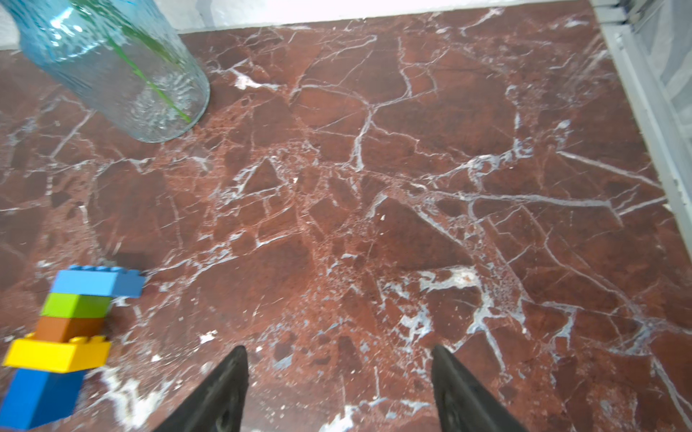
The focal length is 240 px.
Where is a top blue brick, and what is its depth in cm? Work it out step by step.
Position in the image: (85, 281)
Opposite edges: (97, 295), (98, 266)
Apparent size = √((98 - 97)² + (295 - 266)²) = 29 px
Actual size ≈ 2.6 cm
Distance from the camera = focal length · actual size / apparent size = 240 · 2.6 / 29 = 21.5 cm
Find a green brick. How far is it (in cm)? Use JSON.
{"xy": [63, 305], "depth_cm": 22.4}
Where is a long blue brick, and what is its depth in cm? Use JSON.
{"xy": [54, 398], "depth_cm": 20.8}
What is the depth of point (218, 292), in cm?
23.9
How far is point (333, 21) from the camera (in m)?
0.348
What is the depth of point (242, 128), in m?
0.304
